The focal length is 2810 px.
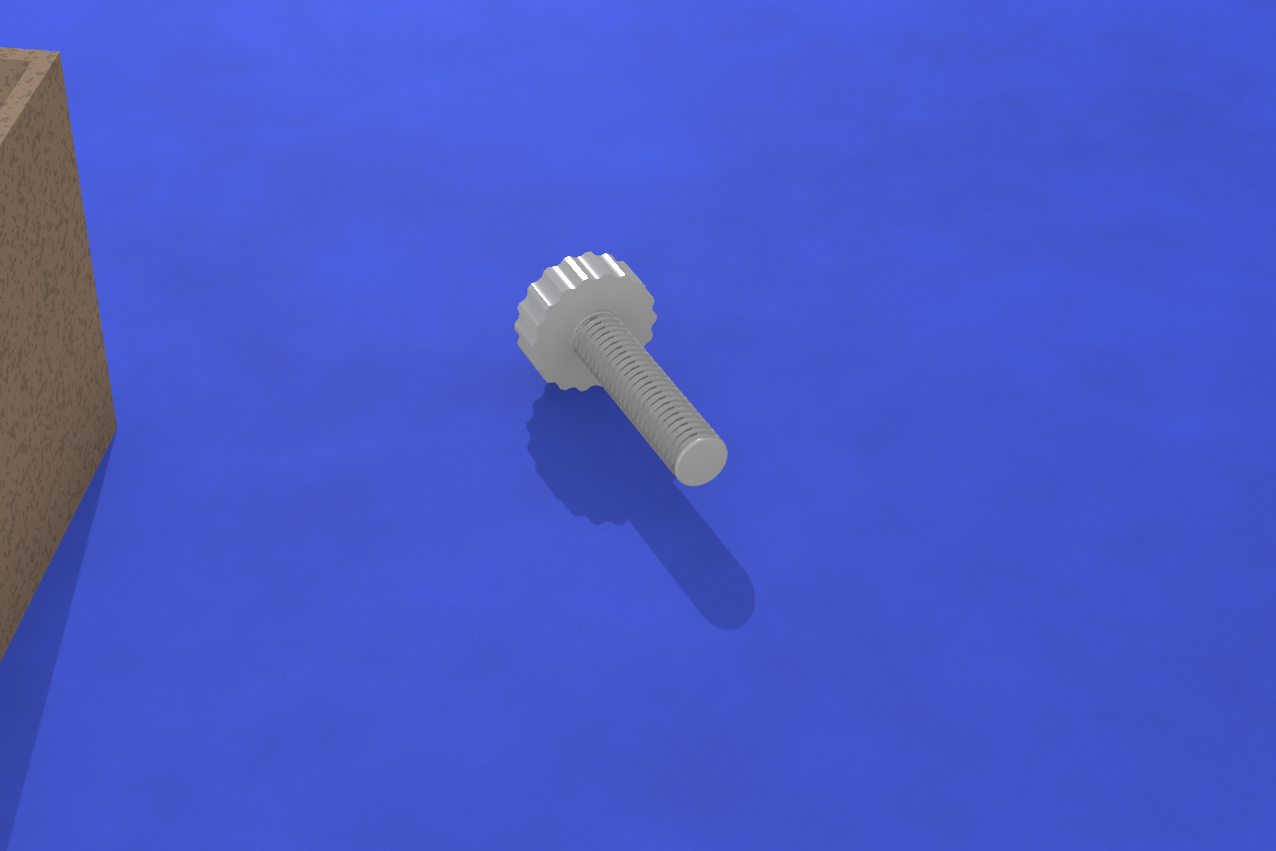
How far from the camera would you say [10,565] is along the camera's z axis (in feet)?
2.318

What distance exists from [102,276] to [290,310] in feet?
0.199

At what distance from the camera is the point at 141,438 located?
77.7cm

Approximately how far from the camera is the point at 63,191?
0.720m

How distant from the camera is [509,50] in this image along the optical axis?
37.16 inches

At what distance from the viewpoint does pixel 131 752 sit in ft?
2.230

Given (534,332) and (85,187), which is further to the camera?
(85,187)

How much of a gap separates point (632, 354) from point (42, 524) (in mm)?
163

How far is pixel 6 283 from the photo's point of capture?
2.249 ft

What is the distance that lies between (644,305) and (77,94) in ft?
0.799

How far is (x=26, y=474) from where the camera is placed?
71.2 cm

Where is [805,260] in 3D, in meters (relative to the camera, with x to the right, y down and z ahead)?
(0.050, -0.049, 0.844)

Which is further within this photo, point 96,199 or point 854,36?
point 854,36

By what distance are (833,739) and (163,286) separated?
0.886ft

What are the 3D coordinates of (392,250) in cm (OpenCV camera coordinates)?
(-7.4, -5.3, 85.0)

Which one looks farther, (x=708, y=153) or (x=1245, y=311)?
(x=708, y=153)

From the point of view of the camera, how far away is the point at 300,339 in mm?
814
